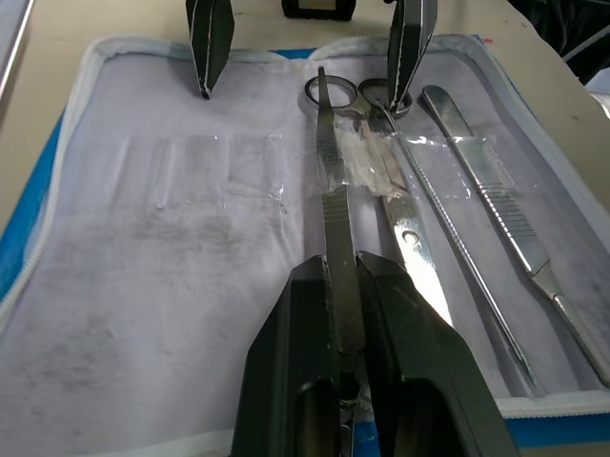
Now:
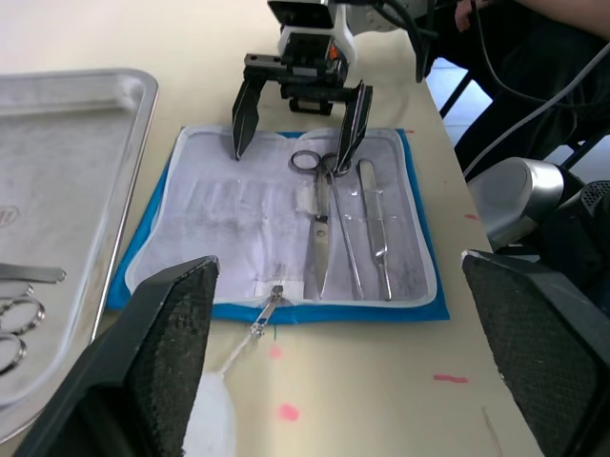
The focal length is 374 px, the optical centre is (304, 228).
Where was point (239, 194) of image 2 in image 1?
[219, 164]
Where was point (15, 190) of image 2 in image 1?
out of view
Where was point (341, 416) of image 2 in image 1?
out of view
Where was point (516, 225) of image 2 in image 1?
hidden
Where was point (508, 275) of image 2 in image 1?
on the gripper
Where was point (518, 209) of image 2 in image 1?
hidden
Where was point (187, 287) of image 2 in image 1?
on the gripper
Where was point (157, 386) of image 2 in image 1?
on the gripper
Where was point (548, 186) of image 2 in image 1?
out of view
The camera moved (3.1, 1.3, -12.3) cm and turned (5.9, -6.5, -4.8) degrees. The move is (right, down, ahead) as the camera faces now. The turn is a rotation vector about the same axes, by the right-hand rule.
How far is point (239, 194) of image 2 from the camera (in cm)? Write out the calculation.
Same point in image 1: (219, 164)
Lens distortion: small
Corrected for the turn = (219, 164) rotated by (-5.9, 6.5, 4.8) degrees = (267, 199)
Shift in x = 267 - 239 = 28 px
Pixels from centre = 267 - 304 = -37 px
Depth = (focal length · move right - pixels from centre · move ahead) / shift = (374 · 3.1 - (-37) · (-12.3)) / 28 = (1159.4 - 455.1) / 28 = 704.3 / 28 = 25.2 cm
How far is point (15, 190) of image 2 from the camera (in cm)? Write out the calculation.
Same point in image 1: out of view, so can't triangulate
Depth by eye ≈ 28.1 cm
